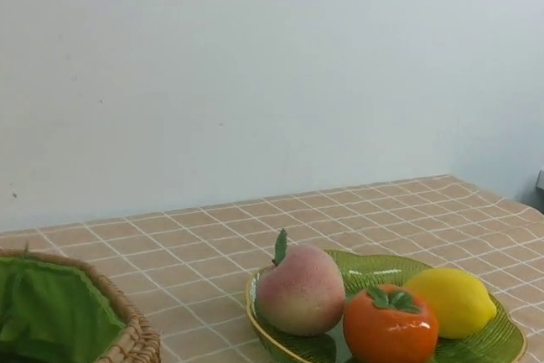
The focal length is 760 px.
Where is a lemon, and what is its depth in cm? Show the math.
Location: (447, 288)
Opposite edges: (431, 269), (477, 331)
Span in the image = √((477 - 431)² + (331 - 269)²) = 77 px
Physical span ≈ 7.0 cm
Depth = focal length × physical span / span in the image = 760 × 7.0 / 77 = 69.1 cm
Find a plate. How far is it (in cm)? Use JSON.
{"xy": [473, 360], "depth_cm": 65.6}
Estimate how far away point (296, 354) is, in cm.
63.5
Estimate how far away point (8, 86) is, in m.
0.749
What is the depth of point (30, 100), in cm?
76.8
